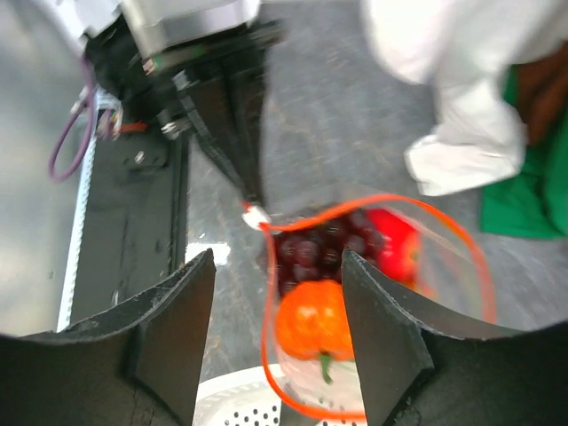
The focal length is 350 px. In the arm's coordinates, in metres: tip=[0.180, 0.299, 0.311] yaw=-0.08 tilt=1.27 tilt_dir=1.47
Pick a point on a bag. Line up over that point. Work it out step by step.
Bag: at (453, 271)
Going straight down, the gripper lands at: (266, 326)
Gap right in the image ~ 0.242 m
Gap up in the image ~ 0.068 m
Image right, in the arm's axes = (cos(yaw), sin(yaw)) = (cos(-0.08), sin(-0.08)) = (0.997, -0.080)
Image up, in the arm's axes = (-sin(yaw), cos(yaw)) = (0.080, 0.997)
Move = gap right * image right + gap up * image up = 0.242 * (0.997, -0.080) + 0.068 * (0.080, 0.997) = (0.247, 0.048) m
Target = tip + move = (0.180, 0.299) + (0.247, 0.048) = (0.427, 0.347) m
Distance to move = sqrt(0.247**2 + 0.048**2) = 0.252 m
Already lined up (within 0.02 m)? 0.252 >= 0.02, so no
